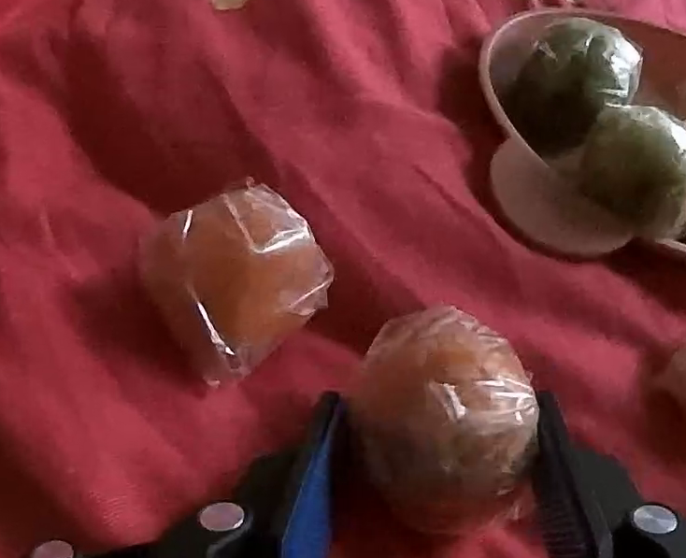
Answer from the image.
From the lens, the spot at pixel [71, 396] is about 110 mm away.
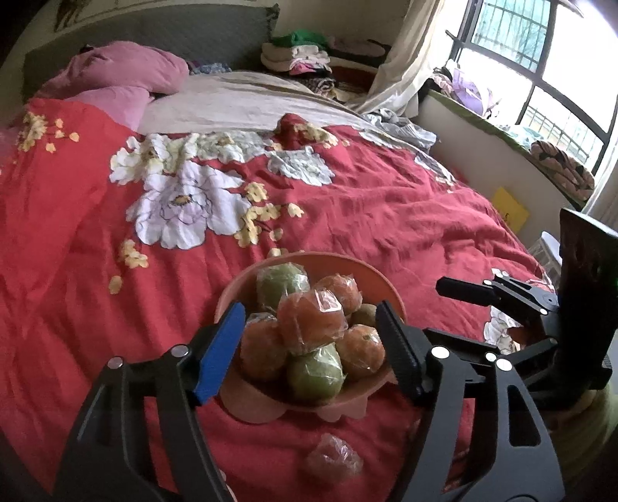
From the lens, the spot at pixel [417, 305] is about 214 mm away.
